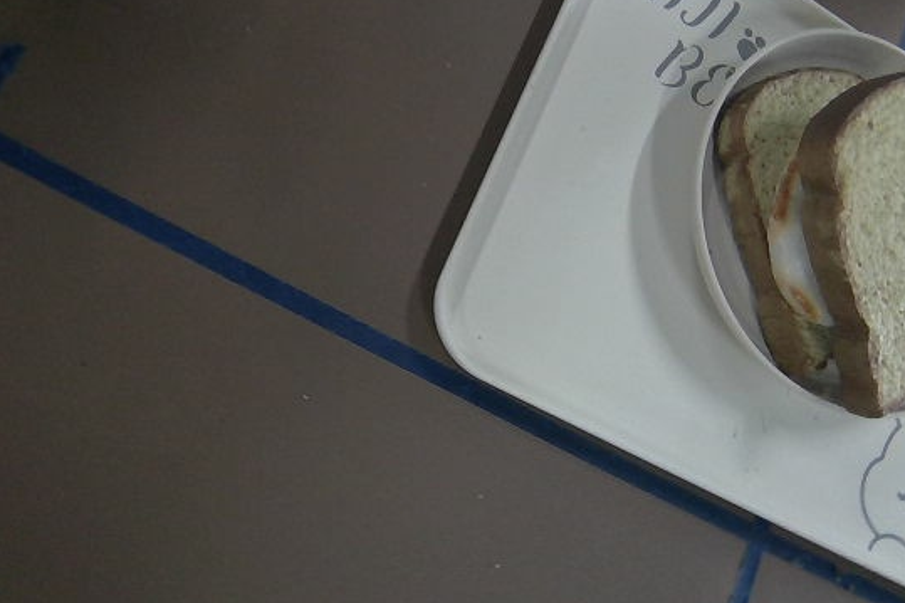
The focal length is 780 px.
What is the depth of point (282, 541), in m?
0.320
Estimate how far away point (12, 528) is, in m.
0.293
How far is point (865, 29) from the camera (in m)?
0.449
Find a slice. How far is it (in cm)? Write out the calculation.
Location: (880, 153)
Edge pixels: (880, 78), (880, 414)
Apparent size = 414 - 78 = 336 px
Actual size: about 15.2 cm
Depth = focal length * actual size / apparent size = 780 * 15.2 / 336 = 35.3 cm
